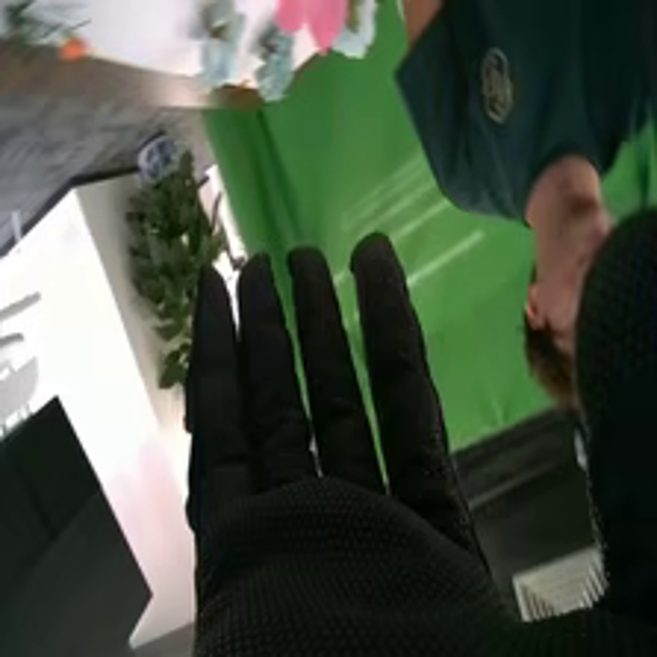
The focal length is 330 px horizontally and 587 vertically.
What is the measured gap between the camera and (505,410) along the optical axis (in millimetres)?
1561

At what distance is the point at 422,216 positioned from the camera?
1451mm

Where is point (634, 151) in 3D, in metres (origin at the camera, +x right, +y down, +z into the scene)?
(1.066, -0.346, 1.143)

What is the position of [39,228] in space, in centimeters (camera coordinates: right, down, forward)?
(-229.7, -44.9, 263.5)

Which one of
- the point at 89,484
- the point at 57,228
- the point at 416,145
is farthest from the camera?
the point at 57,228

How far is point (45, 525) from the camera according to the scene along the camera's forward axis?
664 mm

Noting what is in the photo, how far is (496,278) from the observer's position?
147.1 cm

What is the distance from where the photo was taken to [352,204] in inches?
57.64

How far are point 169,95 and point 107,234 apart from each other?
9.849 ft

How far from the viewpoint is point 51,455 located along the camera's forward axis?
0.704 m

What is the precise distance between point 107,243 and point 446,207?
2664 millimetres

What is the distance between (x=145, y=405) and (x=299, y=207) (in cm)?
209.2

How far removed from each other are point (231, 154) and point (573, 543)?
2721 mm

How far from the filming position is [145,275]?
284.9cm

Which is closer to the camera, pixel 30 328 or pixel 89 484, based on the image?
pixel 89 484

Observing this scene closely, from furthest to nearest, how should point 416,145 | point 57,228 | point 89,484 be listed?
point 57,228
point 416,145
point 89,484

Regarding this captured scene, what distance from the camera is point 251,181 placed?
4.924ft

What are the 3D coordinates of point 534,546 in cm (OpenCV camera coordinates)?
(155.0, 92.2, 247.4)

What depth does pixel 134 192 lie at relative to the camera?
3.037 metres

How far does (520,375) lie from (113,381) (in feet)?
9.909

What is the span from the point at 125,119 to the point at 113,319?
0.950 m

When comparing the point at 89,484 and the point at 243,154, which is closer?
the point at 89,484

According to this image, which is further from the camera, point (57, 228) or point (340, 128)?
point (57, 228)
